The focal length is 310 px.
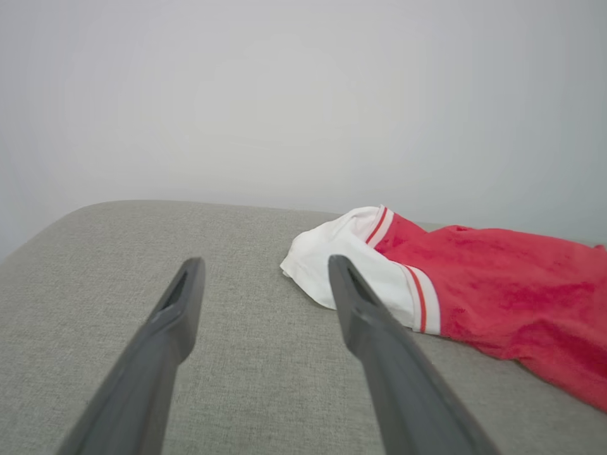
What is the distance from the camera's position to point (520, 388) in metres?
0.23

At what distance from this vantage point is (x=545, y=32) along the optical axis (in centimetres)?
46.6

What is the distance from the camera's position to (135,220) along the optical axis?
1.278ft

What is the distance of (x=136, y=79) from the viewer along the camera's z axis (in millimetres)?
468

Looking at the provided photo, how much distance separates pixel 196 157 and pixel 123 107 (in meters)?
0.14

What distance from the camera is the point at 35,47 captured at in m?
0.44

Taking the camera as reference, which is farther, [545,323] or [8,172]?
[8,172]

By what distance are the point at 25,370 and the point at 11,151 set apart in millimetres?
545

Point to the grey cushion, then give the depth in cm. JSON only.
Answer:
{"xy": [119, 278], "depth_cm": 28.8}

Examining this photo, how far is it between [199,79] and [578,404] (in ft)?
1.82

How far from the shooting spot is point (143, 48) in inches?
17.55

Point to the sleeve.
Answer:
(374, 275)

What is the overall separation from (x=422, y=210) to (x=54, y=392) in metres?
0.58

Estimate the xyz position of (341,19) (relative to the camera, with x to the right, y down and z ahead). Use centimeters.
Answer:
(5.5, -29.7, 44.2)

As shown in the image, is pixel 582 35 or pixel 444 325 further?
pixel 582 35

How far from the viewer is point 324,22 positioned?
1.451 ft

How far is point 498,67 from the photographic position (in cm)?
48.6

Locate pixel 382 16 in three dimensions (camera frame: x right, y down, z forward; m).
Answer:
(0.111, -0.300, 0.444)

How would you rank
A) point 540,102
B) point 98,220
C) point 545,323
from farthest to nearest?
point 540,102 > point 98,220 > point 545,323
